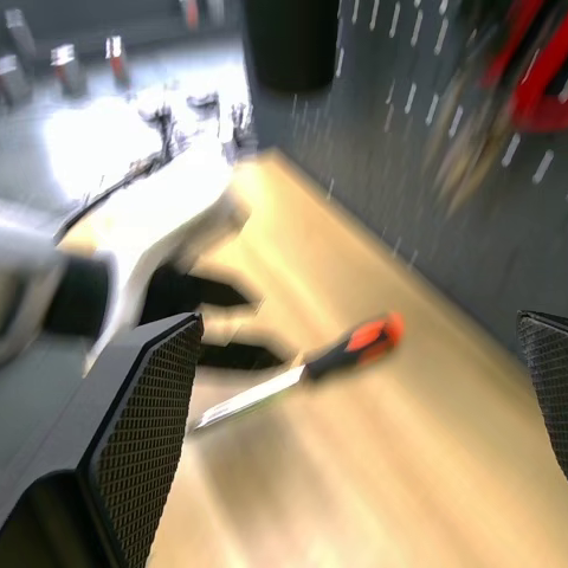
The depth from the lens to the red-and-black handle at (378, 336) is 37.2 cm.
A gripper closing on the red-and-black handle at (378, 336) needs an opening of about 2.5 cm.
